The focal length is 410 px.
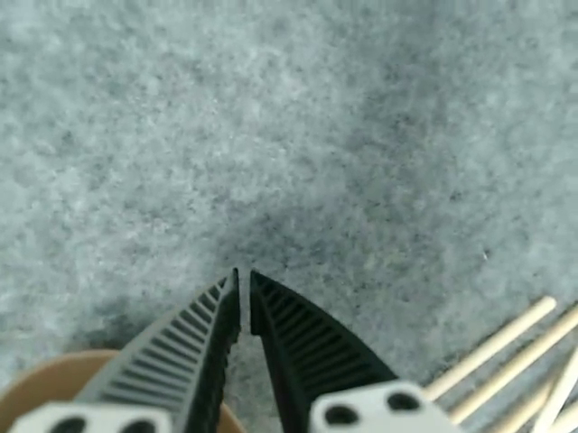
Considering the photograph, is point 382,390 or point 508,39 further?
point 508,39

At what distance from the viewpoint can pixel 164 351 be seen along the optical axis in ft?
0.294

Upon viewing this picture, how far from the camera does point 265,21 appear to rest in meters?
0.109

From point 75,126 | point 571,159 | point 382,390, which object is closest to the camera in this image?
point 382,390

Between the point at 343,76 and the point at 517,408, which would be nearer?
the point at 343,76

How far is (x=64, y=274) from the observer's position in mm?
116

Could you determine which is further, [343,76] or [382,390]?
[343,76]

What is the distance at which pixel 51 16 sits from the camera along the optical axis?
9.9 cm

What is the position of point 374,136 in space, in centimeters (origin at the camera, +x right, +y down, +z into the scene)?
(2.9, -2.3, 12.7)

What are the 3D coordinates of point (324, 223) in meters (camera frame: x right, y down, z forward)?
(0.014, 0.004, 0.131)

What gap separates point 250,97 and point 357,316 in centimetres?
8.3

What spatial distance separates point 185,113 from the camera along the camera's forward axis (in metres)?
0.111

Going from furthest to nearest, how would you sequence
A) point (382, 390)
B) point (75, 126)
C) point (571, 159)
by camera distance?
point (571, 159)
point (75, 126)
point (382, 390)

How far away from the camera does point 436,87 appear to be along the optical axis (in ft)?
0.417

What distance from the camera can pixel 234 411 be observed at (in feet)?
0.474

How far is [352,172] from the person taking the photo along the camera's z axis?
0.129 meters

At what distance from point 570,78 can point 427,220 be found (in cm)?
6.5

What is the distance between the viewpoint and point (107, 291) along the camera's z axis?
120mm

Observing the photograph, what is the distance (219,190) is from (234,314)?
0.035 meters

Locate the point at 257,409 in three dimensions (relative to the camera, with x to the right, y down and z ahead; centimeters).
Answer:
(-0.8, 7.1, 14.6)

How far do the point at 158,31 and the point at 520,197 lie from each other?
0.131 meters

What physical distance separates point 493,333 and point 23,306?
0.165m
